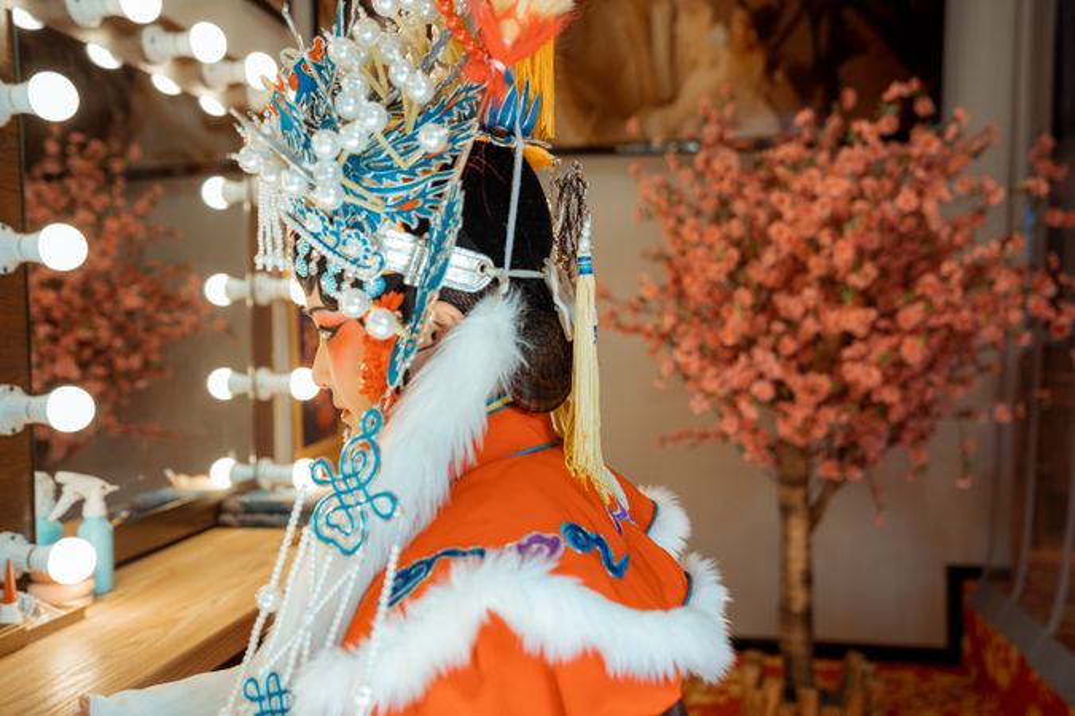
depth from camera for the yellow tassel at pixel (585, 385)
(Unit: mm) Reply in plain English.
From where the picture was taken, the yellow tassel at pixel (585, 385) is about 1298 millimeters away.

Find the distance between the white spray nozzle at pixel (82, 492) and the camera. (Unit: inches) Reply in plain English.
In camera coordinates, the white spray nozzle at pixel (82, 492) has a depth of 65.8 inches.

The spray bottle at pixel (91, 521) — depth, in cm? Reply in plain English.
From where the picture was taken, the spray bottle at pixel (91, 521) is about 166.9 centimeters away.

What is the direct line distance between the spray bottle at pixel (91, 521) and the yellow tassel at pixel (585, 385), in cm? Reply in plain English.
The spray bottle at pixel (91, 521) and the yellow tassel at pixel (585, 385) are 74.9 centimeters apart.

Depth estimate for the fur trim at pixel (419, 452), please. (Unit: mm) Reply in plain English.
From the viewpoint of this photo, the fur trim at pixel (419, 452) is 1215 millimeters away.

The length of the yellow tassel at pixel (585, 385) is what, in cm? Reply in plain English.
The maximum extent of the yellow tassel at pixel (585, 385) is roughly 28.7 centimeters.

